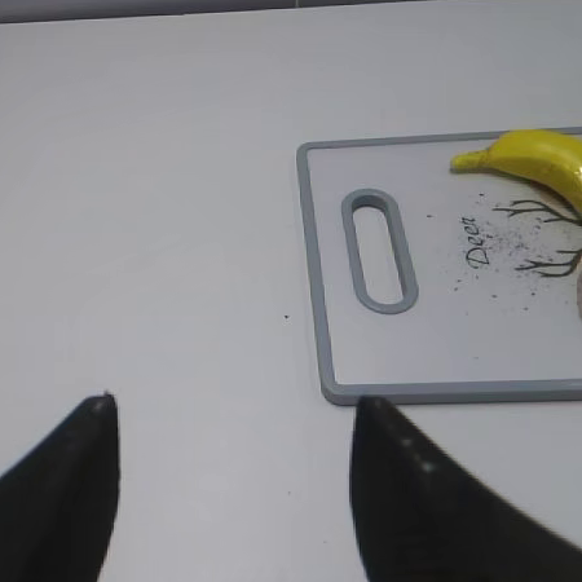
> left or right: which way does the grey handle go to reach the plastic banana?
right
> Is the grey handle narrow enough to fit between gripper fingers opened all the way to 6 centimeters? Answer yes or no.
yes
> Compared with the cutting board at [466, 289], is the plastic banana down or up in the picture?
up
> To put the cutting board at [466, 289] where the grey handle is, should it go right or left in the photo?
left
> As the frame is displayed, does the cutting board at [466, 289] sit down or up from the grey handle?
down
